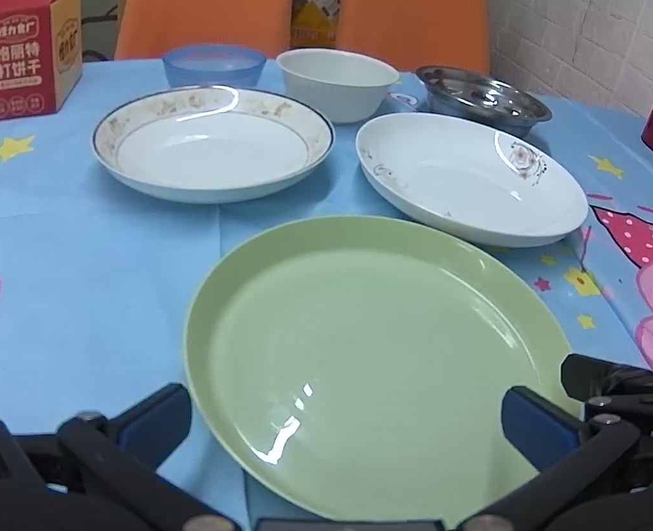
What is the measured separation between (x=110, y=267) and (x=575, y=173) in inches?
16.31

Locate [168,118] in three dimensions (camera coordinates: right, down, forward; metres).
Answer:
(-0.130, -0.120, 0.365)

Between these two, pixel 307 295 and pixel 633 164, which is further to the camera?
pixel 633 164

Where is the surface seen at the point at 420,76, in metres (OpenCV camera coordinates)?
(0.089, -0.183, 0.432)

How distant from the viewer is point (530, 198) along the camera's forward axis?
35.2 centimetres

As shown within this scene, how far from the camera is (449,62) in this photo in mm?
990

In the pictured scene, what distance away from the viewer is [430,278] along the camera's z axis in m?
0.26

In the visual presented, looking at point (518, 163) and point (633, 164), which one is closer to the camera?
point (518, 163)

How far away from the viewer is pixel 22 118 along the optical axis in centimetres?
37.6

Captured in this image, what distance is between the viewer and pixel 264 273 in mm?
246

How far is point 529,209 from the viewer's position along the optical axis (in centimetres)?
34.3

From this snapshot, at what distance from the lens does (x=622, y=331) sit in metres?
0.25

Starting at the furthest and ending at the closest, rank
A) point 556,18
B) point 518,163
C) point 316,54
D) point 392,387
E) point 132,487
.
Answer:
point 556,18
point 316,54
point 518,163
point 392,387
point 132,487

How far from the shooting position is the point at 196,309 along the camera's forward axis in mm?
204

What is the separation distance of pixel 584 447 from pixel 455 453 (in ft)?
0.37

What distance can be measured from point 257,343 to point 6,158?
0.28 meters

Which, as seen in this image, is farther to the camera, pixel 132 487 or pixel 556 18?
pixel 556 18

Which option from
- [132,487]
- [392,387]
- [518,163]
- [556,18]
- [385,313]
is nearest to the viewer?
[132,487]

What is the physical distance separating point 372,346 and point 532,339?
8.4 centimetres

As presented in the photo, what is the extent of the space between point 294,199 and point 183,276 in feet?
0.33

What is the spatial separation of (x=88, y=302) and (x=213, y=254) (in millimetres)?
74

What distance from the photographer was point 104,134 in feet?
1.01

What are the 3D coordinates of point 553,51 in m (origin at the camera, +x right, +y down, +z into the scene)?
(0.522, -0.504, 0.945)
